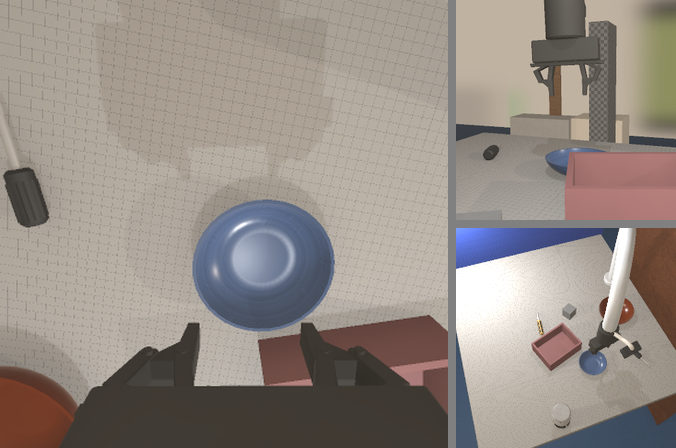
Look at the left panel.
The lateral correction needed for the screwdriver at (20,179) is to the left.
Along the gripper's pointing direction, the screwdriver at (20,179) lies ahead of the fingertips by 4.2 inches.
